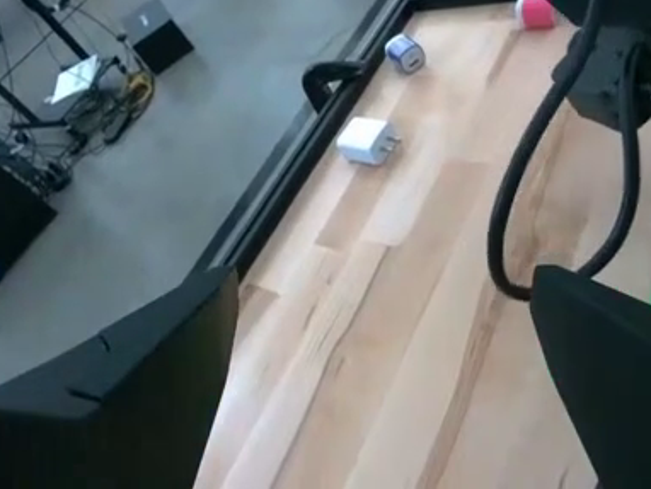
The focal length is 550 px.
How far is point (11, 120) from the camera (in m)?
3.30
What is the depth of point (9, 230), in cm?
248.7
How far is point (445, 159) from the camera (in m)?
0.50
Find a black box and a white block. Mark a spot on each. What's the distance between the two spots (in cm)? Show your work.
Black box: pixel (159, 41), depth: about 318.8 cm
White block: pixel (368, 140), depth: about 52.0 cm
Offset in the image plane: about 133.3 cm
Depth offset = 318.8 - 52.0 = 266.8 cm
Distance = sqrt(offset in the image plane^2 + depth offset^2) = sqrt(133.3^2 + 266.8^2) = 298.2 cm
